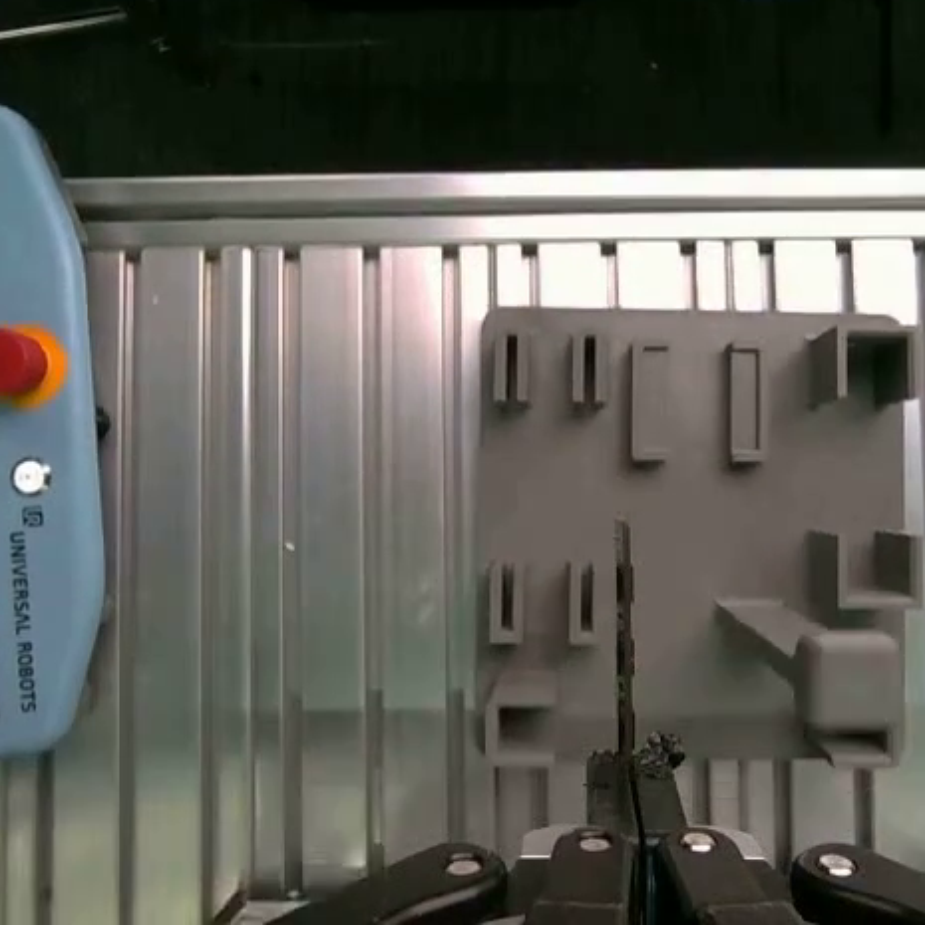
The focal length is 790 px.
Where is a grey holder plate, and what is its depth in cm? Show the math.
Position in the image: (742, 436)
Edges: (698, 754), (700, 314)
Size in the image = sqrt((700 - 698)**2 + (754 - 314)**2) = 440 px
Physical size ~ 21.3 cm
Distance = focal length * physical size / size in the image = 790 * 21.3 / 440 = 38.2 cm
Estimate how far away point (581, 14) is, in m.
1.211
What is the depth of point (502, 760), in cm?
33.8
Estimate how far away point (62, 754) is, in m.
0.377
